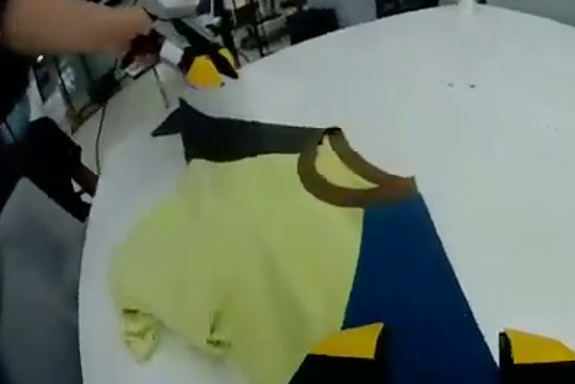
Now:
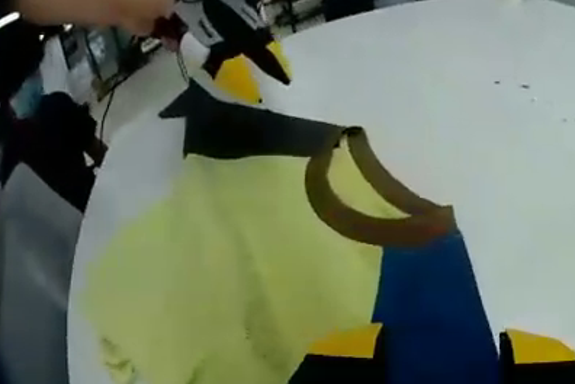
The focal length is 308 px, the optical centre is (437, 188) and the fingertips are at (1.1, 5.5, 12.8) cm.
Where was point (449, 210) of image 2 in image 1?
[410, 180]
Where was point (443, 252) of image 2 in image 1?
[414, 224]
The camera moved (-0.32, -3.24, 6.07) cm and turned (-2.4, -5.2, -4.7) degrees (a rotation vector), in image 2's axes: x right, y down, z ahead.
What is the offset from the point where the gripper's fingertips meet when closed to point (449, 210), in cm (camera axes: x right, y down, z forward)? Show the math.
Same point in image 1: (410, 180)
Lens distortion: small
Without the rotation = (410, 180) rotated by (2.4, 5.2, 4.7) degrees = (439, 166)
Parallax in y = 166 - 210 = -44 px
Pixels from centre = 166 - 188 = -22 px
Depth = (focal length × move down - pixels from centre × move ahead) / parallax = (308 × (-3.24) - (-22) × 6.07) / (-44) = (-997.92 - (-133.54)) / (-44) = -864.38 / (-44) = 19.6 cm
Right of the camera = (x - centre x) × depth / focal length = (449 - 437) × 19.6 / 308 = 0.8 cm
Down from the camera = (y - centre y) × depth / focal length = (210 - 188) × 19.6 / 308 = 1.4 cm
From the fingertips = (right, down, depth) - fingertips = (0.8, 1.4, 19.6) - (1.1, 5.5, 12.8) = (-0.3, -4.1, 6.8) cm
Would the fingertips close on that exact spot? no
